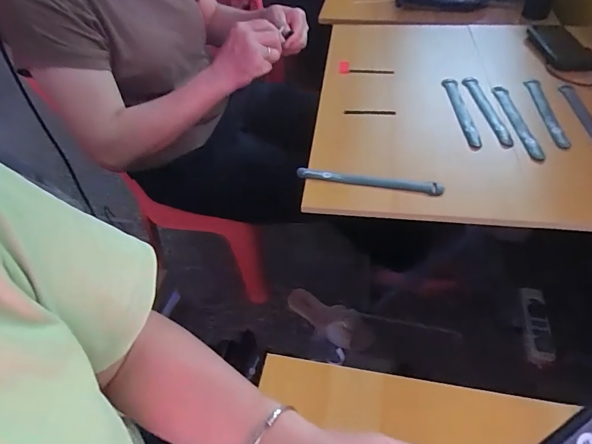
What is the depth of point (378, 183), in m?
0.549
